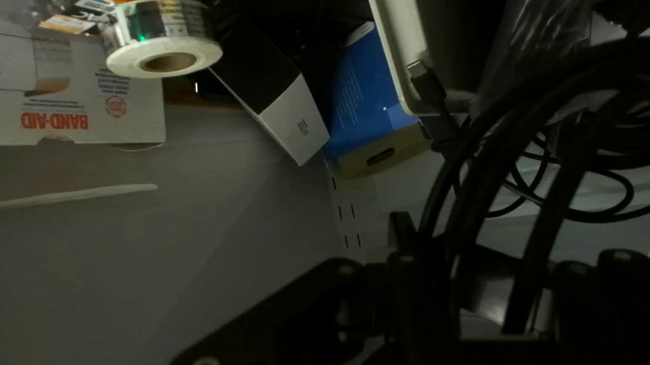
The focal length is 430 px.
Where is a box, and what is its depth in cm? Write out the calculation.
Position in the image: (256, 71)
Opposite edges: (250, 113), (297, 68)
Size in the image = √((297 - 250)² + (113 - 68)²) = 65 px
Actual size ≈ 4.7 cm
Distance from the camera = focal length · actual size / size in the image = 430 · 4.7 / 65 = 31.1 cm
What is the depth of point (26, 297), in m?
0.27
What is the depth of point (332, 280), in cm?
11.0
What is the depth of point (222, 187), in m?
0.42
